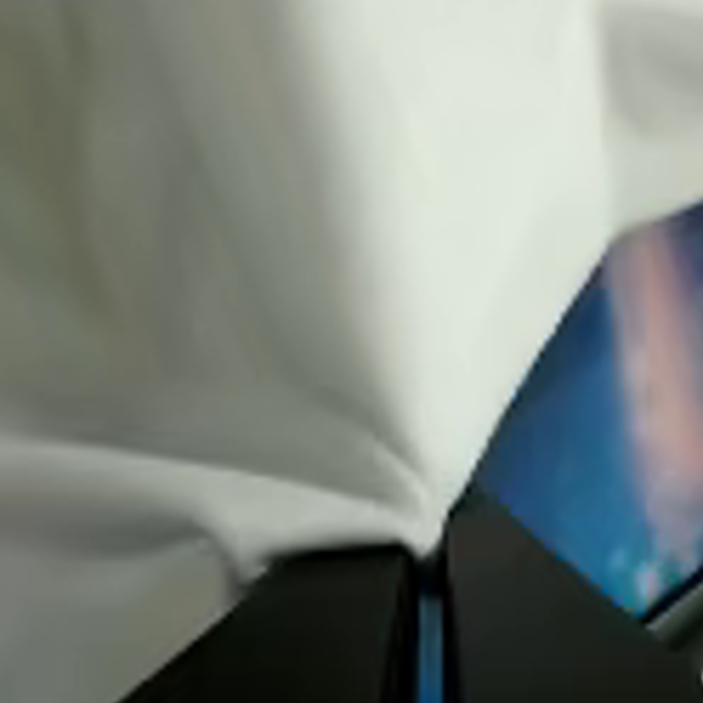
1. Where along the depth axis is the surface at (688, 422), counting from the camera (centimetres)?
57.0 centimetres.
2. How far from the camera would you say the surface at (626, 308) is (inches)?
21.3 inches.
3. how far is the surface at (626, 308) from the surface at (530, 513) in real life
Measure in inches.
3.8 inches.
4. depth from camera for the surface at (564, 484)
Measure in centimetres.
51.6 centimetres.
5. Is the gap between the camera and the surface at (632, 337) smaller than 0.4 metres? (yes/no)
No.
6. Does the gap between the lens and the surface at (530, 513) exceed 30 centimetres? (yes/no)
Yes.
